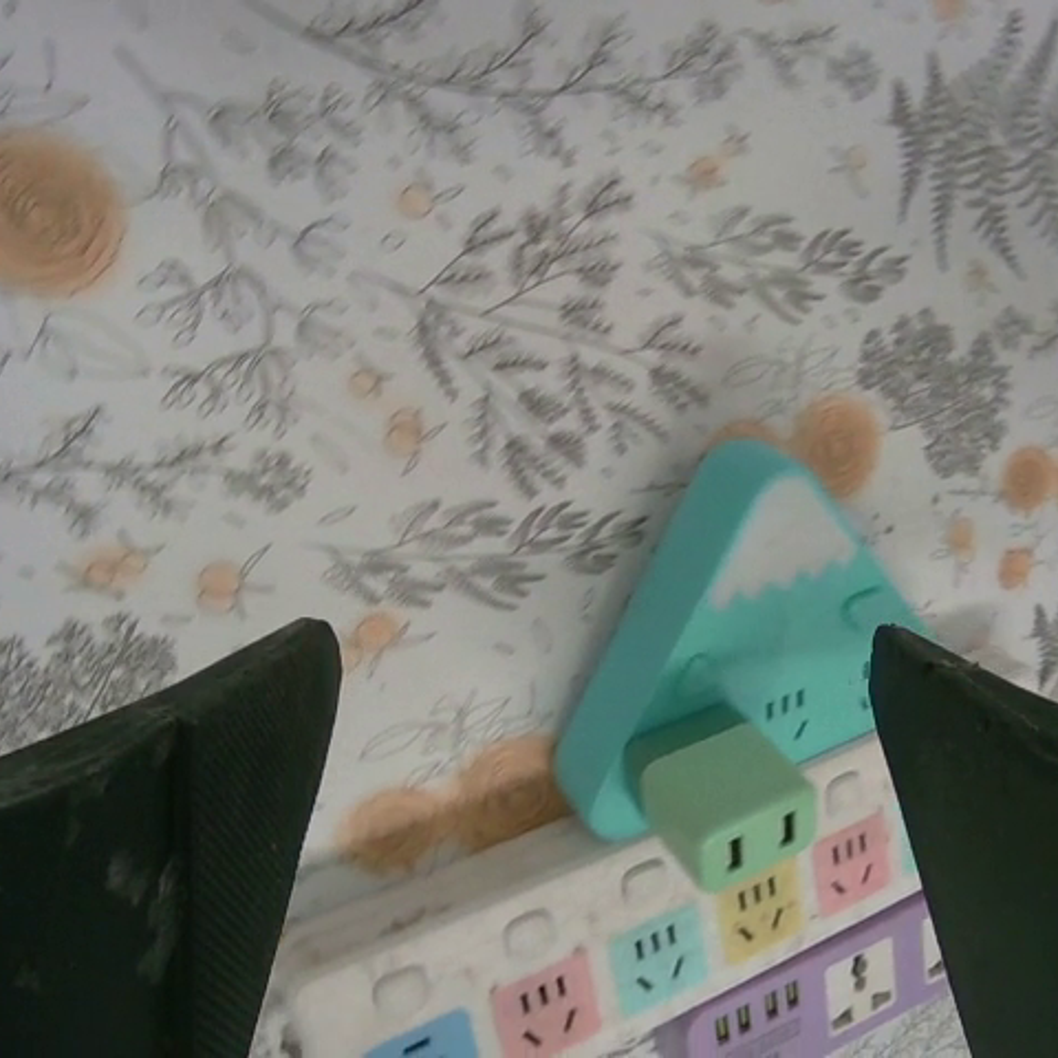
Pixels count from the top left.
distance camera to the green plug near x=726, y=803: 0.242 m.
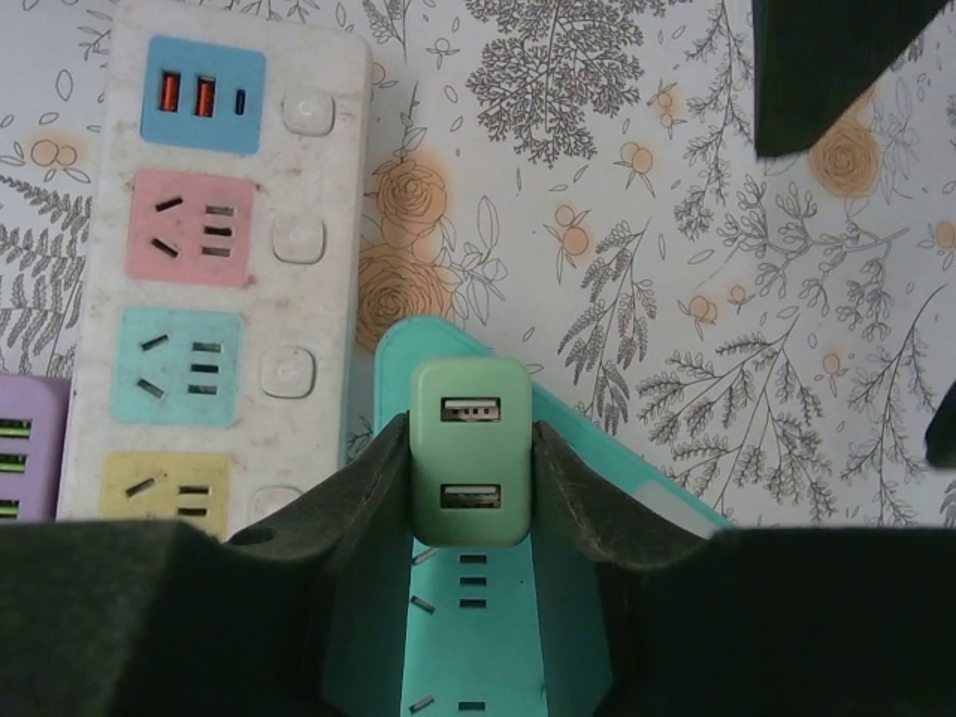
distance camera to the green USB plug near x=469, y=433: 0.122 m.
